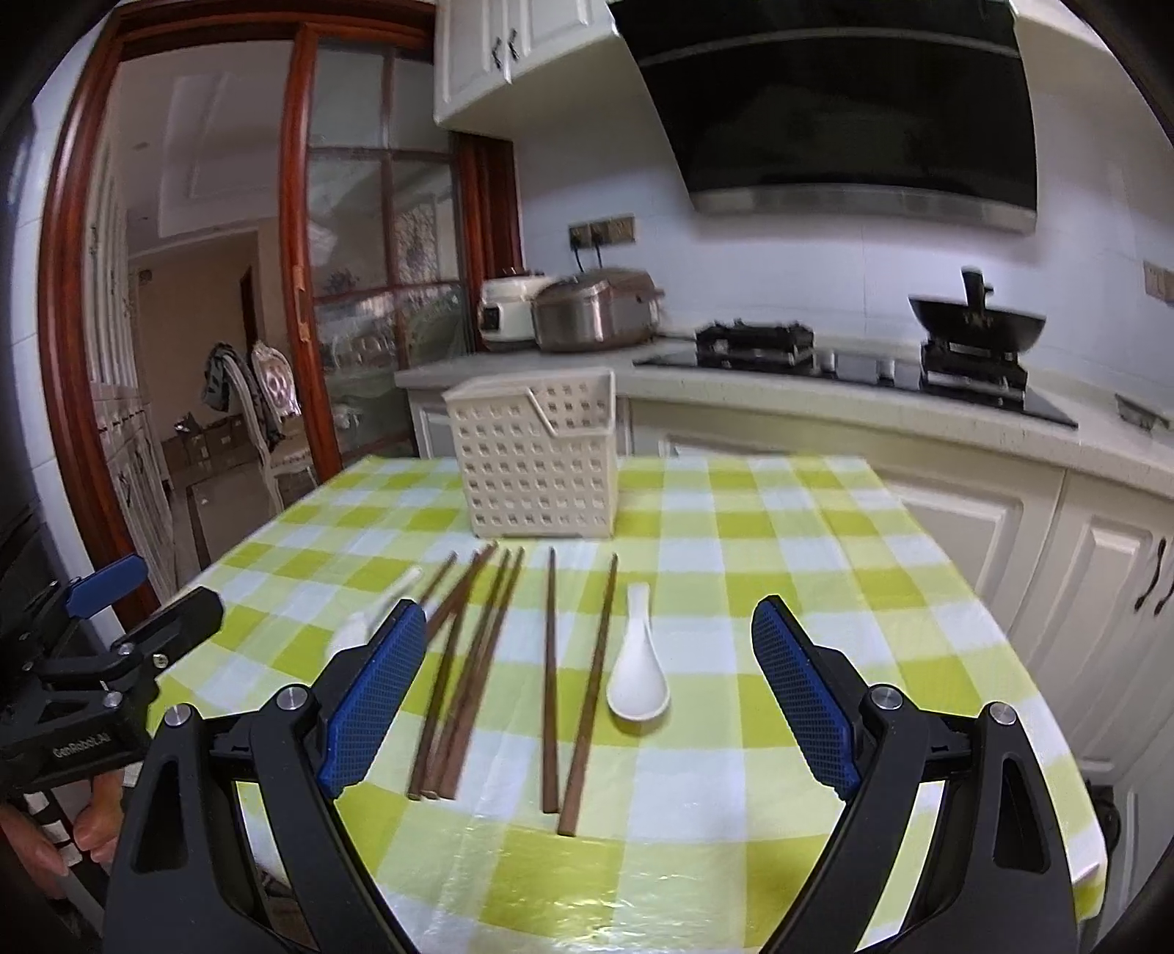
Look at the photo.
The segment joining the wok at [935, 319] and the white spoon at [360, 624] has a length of 92.3 centimeters.
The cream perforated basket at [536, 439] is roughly 14.7 centimeters across.
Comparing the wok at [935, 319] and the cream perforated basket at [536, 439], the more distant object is the wok.
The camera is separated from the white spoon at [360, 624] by 29.9 centimeters.
